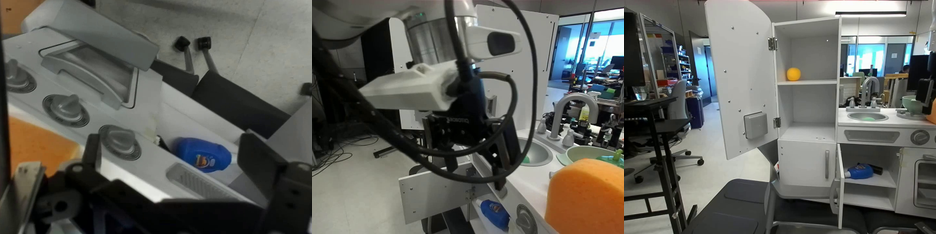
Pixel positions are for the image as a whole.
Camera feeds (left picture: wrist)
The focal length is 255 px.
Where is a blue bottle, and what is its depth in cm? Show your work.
Location: (199, 154)
Edges: (172, 147), (230, 163)
Span in pixels = sqrt((230 - 172)**2 + (163 - 147)**2) = 60 px
Actual span ~ 11.9 cm
Depth = focal length * actual span / span in pixels = 255 * 11.9 / 60 = 50.6 cm
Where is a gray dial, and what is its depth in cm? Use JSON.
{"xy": [121, 141], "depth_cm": 30.1}
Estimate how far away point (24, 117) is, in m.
0.261
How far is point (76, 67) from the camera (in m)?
0.351
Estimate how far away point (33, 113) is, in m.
0.263
